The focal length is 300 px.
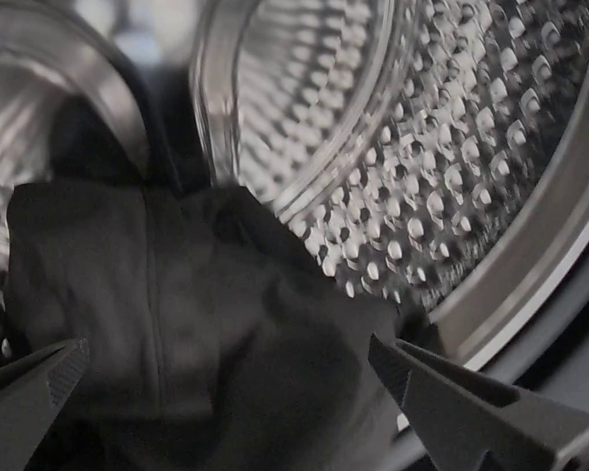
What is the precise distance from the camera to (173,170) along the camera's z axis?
20.3cm

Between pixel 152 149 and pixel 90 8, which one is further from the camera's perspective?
pixel 152 149

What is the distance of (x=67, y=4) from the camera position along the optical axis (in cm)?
10.4

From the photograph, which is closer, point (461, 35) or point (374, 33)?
point (461, 35)

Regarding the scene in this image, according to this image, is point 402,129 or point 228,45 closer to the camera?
point 228,45

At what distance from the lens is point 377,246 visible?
283 mm

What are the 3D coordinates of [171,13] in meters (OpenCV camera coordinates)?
(-0.068, -0.133, 0.138)

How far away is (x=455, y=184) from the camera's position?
0.233 meters

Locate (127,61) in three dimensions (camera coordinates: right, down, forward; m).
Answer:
(-0.099, -0.107, 0.144)

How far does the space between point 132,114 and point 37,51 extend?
75 mm

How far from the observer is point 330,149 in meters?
0.313

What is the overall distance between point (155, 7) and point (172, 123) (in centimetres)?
7.8

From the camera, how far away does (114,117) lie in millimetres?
164

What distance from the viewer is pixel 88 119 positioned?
0.160 metres

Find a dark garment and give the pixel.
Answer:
(190, 349)

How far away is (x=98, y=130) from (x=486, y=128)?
288 mm

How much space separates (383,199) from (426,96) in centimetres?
10.1

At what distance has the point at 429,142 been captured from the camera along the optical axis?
0.252m
